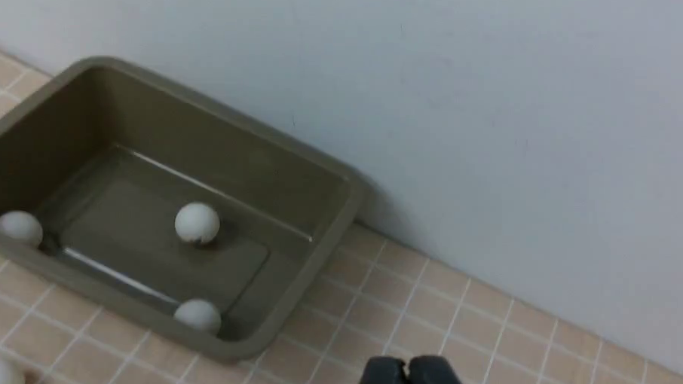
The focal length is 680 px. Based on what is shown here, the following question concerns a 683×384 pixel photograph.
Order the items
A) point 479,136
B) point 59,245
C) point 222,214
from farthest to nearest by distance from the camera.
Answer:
point 222,214 → point 59,245 → point 479,136

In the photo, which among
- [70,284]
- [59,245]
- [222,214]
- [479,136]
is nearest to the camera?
[70,284]

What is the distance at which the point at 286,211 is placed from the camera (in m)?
0.685

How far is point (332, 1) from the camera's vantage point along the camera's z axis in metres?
0.534

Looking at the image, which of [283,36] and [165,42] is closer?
[283,36]

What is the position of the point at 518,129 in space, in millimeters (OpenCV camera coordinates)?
(140, -50, 539)

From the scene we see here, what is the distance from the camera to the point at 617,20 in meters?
0.440

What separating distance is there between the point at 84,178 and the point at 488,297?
417mm

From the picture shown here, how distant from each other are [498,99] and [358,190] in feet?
0.516

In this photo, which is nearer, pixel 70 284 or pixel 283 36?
pixel 70 284

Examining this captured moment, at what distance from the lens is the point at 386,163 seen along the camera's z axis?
63.8 centimetres

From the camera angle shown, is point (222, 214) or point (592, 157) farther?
point (222, 214)

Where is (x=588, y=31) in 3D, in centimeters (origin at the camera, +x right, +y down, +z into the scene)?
(16.4, -10.7, 45.4)

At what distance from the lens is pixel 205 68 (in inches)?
25.88

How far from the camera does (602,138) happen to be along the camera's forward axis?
0.509 meters

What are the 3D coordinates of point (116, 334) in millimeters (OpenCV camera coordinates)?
(-191, 122, 591)

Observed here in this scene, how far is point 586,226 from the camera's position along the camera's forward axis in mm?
580

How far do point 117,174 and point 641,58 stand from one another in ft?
1.621

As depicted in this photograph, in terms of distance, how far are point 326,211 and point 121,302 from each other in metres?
0.212

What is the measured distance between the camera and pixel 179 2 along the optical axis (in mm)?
612

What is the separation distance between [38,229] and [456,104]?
376mm

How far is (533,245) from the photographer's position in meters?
0.625

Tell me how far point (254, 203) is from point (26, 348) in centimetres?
24.0
